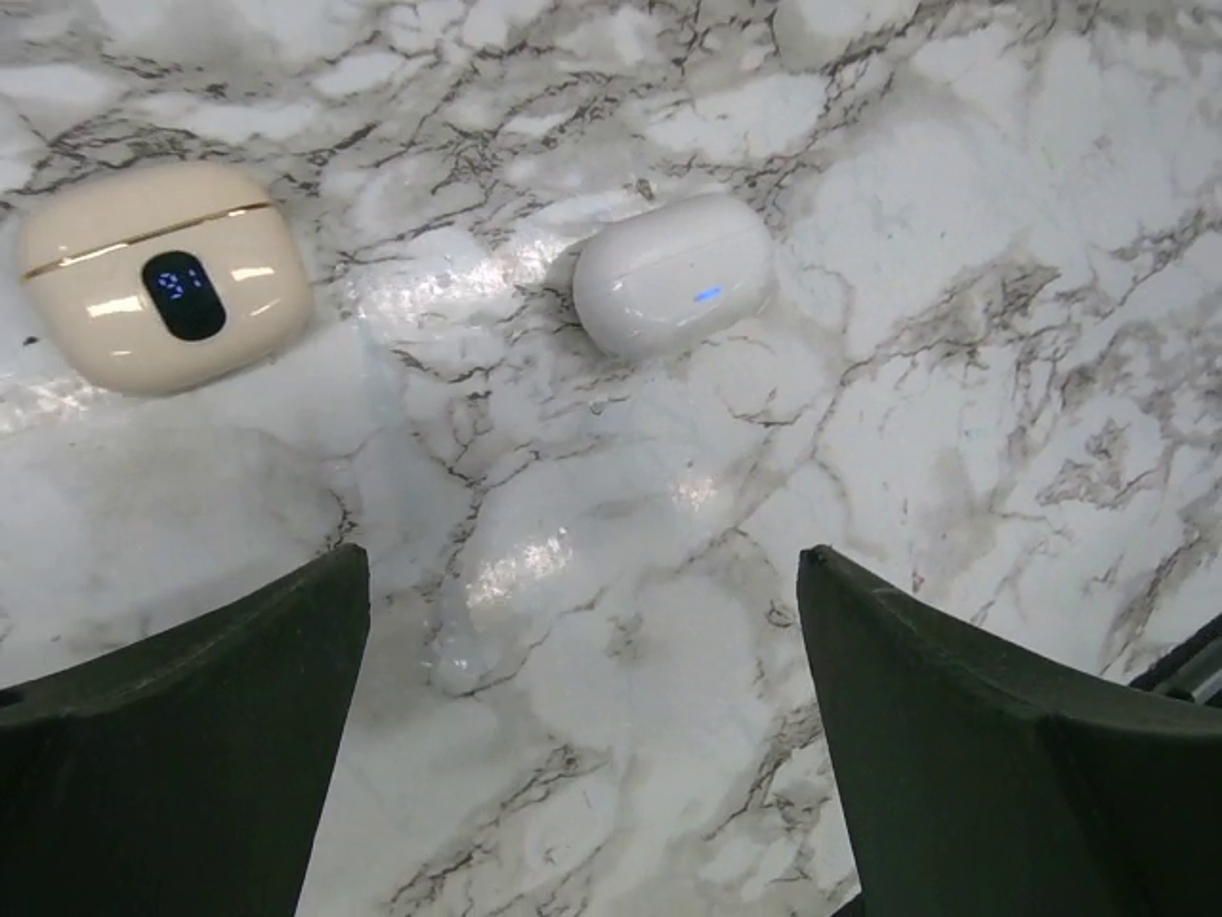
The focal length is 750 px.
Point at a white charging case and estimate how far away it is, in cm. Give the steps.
Position in the image: (676, 272)
Edge pixels: (652, 213), (696, 341)
Size in pixels = √((696 − 652)² + (341 − 213)²) = 135 px
Actual size ≈ 3.9 cm
Distance from the camera = focal length × actual size / size in pixels = 750 × 3.9 / 135 = 21.7 cm
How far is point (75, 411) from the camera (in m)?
0.170
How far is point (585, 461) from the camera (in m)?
0.228
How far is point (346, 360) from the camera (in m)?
0.196
